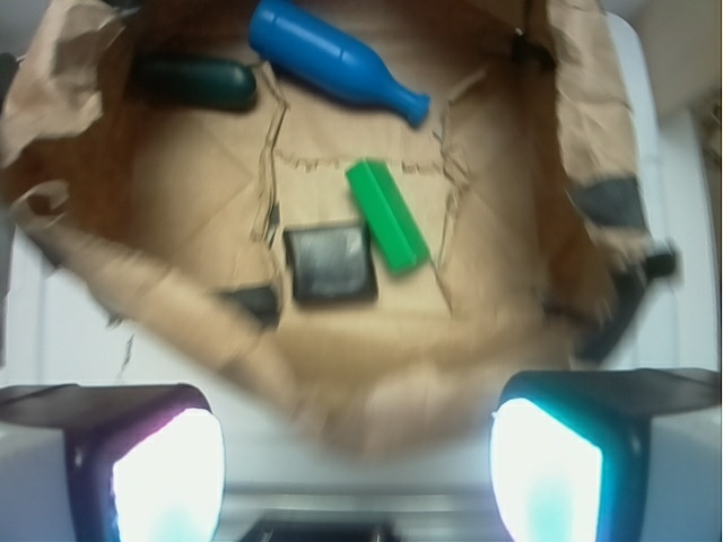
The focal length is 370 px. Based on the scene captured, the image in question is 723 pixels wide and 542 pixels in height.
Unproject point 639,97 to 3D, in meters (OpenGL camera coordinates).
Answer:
(0.192, 0.116, -0.221)

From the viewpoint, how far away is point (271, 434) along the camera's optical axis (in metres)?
0.21

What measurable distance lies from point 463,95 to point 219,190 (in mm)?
161

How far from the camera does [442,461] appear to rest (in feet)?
0.68

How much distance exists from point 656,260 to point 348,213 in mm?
152

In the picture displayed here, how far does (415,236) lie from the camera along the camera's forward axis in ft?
0.66

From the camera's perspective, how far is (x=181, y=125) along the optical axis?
0.23 m

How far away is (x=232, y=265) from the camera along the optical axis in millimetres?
219

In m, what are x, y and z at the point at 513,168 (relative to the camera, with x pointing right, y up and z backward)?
(0.103, 0.065, -0.221)

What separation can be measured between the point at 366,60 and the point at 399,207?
87 millimetres

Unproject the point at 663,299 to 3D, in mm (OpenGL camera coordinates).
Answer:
(196, -14, -213)

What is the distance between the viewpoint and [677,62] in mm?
185

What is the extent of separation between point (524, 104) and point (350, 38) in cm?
11.2

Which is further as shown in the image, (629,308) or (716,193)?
(716,193)

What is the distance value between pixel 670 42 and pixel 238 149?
264mm

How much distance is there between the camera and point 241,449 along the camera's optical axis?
210mm

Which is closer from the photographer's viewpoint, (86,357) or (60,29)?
(60,29)

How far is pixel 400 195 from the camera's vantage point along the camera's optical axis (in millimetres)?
212

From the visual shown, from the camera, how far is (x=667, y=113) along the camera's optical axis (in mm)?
205

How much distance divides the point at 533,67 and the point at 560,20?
3.08 inches
